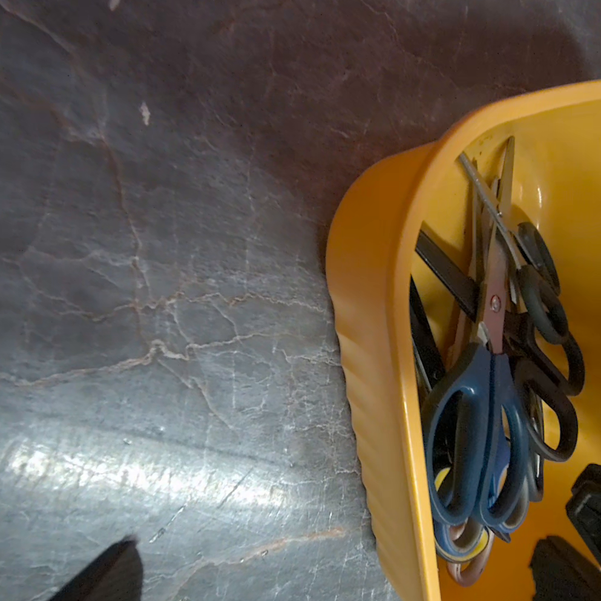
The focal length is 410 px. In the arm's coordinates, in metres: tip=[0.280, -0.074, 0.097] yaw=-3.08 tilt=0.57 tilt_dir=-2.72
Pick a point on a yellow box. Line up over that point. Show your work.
Yellow box: pixel (597, 132)
Spot straight below the gripper: (228, 408)
Gap right in the picture ≈ 0.157 m
Gap up in the picture ≈ 0.103 m
Picture right, in the arm's axes = (cos(yaw), sin(yaw)) = (cos(-3.08), sin(-3.08)) = (-0.998, -0.062)
Picture up, in the arm's axes = (-sin(yaw), cos(yaw)) = (0.062, -0.998)
Move = gap right × picture right + gap up × picture up = 0.157 × (-0.998, -0.062) + 0.103 × (0.062, -0.998) = (-0.150, -0.113) m
New position = tip + move = (0.280, -0.074) + (-0.150, -0.113) = (0.130, -0.187) m
Length of the move = √((-0.150)² + (-0.113)²) = 0.188 m
Lined up already (within 0.02 m)? 0.188 ≥ 0.02, so no
